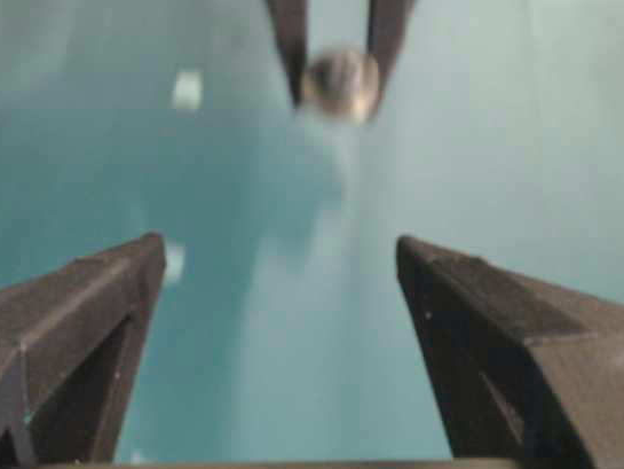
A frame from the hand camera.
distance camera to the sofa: No sofa in this image.
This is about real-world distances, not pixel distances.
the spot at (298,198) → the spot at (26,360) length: 10 in.
